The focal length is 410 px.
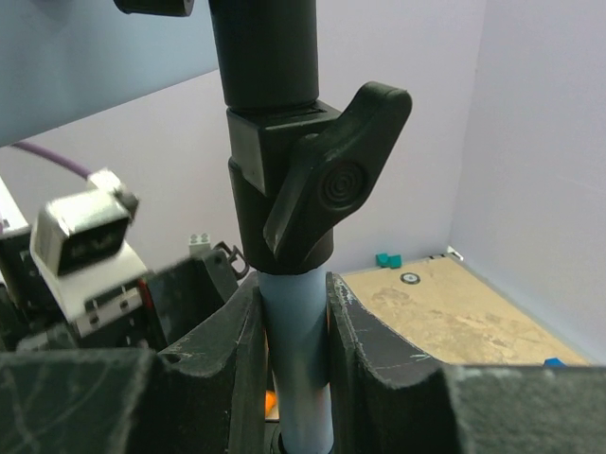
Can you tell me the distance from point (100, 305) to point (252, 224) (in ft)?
0.611

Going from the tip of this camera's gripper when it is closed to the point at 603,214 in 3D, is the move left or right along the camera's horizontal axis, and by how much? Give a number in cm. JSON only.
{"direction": "right", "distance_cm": 45.0}

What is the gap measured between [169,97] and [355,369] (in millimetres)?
692

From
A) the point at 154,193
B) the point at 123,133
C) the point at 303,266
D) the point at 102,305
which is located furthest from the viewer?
the point at 154,193

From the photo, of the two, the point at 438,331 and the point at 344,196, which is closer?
the point at 344,196

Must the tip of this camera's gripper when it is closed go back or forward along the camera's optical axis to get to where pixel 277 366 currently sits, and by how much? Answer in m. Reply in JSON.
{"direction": "back", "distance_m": 0.026}

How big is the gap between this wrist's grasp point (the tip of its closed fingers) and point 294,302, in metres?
0.040

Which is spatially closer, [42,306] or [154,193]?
[42,306]

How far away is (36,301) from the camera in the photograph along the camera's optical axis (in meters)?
0.272

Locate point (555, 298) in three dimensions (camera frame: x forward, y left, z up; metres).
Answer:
(0.702, -0.434, -0.123)

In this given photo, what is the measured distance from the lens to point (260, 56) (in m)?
0.085

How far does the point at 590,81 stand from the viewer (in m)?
0.612

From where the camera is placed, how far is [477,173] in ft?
2.826

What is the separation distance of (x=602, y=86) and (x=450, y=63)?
28.4 cm

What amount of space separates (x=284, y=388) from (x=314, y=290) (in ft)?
0.121

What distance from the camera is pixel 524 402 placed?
0.031 m

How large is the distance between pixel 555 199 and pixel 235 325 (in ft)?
2.433

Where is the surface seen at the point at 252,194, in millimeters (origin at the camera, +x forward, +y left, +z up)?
(98, 12, 8)

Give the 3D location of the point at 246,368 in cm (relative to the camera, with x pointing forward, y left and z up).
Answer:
(8.6, 1.2, -3.0)

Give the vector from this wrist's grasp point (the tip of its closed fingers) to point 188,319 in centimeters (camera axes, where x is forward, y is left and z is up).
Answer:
(13.4, 7.6, -3.5)

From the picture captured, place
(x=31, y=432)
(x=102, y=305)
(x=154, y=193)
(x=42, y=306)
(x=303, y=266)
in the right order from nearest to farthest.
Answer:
(x=31, y=432)
(x=303, y=266)
(x=102, y=305)
(x=42, y=306)
(x=154, y=193)

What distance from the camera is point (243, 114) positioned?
3.63 inches

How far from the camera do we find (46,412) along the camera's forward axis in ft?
0.102

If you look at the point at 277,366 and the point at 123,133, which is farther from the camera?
the point at 123,133

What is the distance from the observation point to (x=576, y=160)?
644 mm

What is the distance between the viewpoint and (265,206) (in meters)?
0.098

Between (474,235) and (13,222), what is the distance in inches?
32.33
